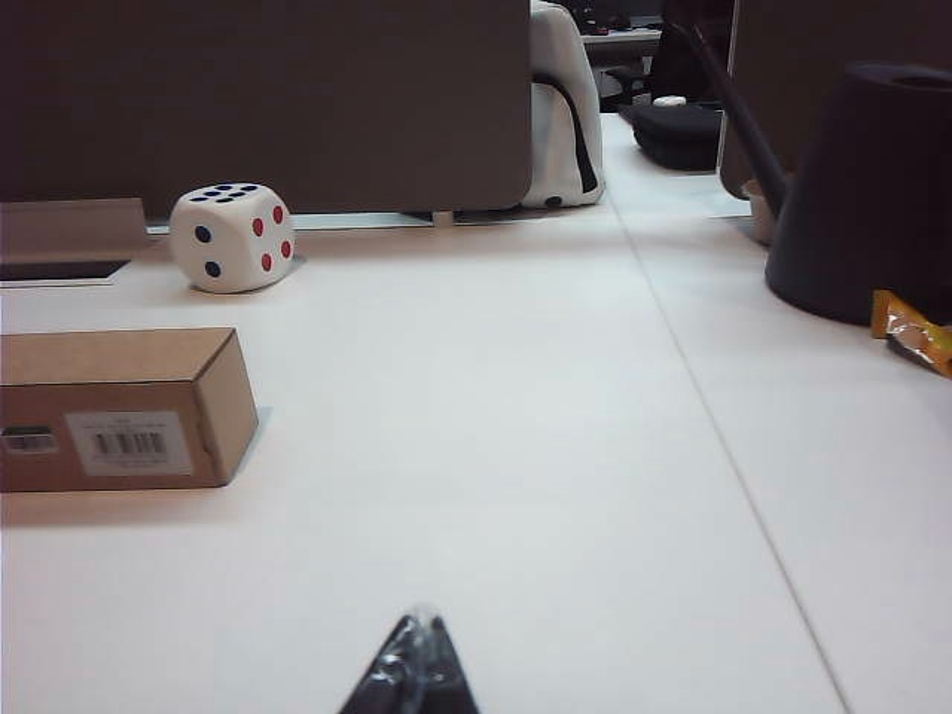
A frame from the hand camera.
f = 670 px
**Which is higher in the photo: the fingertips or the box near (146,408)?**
In the photo, the box near (146,408) appears higher than the fingertips.

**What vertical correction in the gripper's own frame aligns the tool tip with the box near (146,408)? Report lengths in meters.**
It's 0.12 meters down in the gripper's frame.

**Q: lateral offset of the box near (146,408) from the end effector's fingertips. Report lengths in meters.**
Something like 0.17 meters to the left.

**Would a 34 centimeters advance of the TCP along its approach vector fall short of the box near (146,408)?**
No.

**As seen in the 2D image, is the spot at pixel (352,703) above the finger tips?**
No.

